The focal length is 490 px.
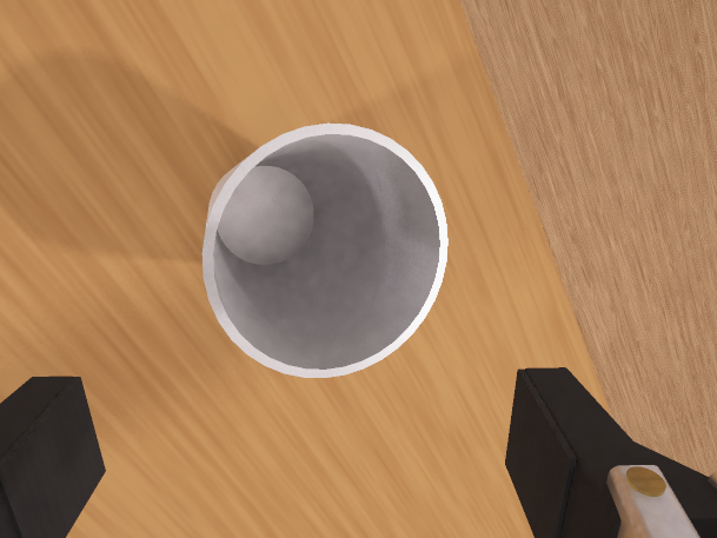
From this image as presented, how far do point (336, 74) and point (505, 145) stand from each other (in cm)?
11.4

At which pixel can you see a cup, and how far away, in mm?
[324,250], 237 mm

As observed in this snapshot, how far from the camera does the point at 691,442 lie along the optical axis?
165.8cm

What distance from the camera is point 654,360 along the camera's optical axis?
148.5 centimetres

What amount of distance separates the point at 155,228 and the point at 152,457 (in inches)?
4.76

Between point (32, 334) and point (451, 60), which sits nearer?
point (32, 334)

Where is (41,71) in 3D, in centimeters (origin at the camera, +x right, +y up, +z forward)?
(-13.1, 8.2, 20.0)

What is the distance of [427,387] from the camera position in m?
0.313

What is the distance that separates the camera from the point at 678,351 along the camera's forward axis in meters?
1.520

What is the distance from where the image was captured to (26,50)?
0.196 metres

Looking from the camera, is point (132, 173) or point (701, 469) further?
point (701, 469)

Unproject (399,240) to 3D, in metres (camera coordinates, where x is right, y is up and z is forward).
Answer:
(0.016, 0.011, 0.185)

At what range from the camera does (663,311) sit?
1450mm

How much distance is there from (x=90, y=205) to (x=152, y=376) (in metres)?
0.089

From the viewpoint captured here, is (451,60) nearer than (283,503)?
Yes

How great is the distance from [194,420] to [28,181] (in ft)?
0.459

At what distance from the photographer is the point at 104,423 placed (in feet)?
0.790

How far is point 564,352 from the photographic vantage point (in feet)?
1.158
